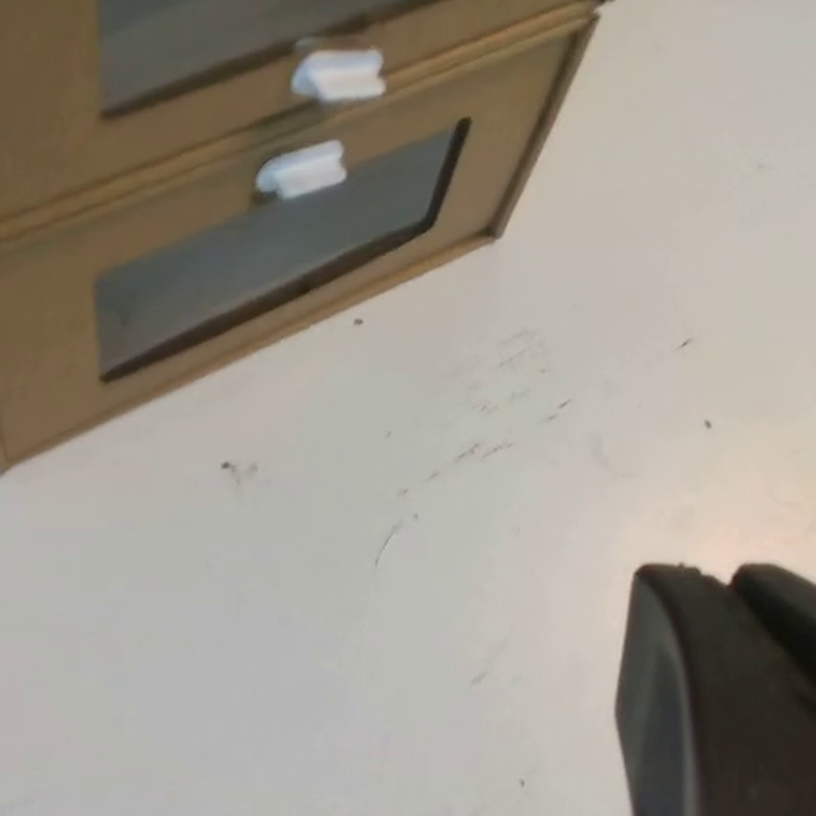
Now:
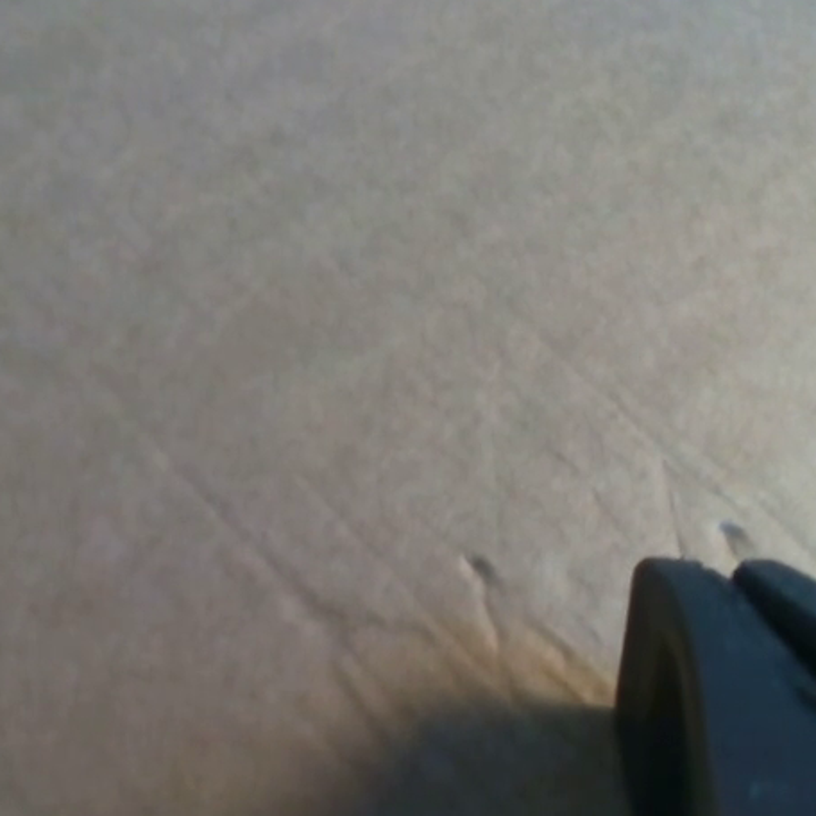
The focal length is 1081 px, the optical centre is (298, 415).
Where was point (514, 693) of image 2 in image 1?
out of view
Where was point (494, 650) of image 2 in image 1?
out of view
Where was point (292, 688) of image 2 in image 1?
out of view
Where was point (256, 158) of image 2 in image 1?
out of view
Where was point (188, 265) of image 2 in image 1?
out of view
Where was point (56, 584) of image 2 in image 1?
out of view
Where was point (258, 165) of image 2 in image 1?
out of view
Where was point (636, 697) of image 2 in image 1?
on the gripper
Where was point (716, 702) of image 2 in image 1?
on the gripper
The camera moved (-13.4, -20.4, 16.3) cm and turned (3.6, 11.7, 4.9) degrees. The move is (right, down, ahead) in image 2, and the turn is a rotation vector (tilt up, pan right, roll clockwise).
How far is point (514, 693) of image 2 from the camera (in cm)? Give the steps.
Same point in image 1: out of view, so can't triangulate
Depth ~ 12.7 cm
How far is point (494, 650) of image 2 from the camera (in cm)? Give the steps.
Same point in image 1: out of view, so can't triangulate
Depth ~ 12.9 cm
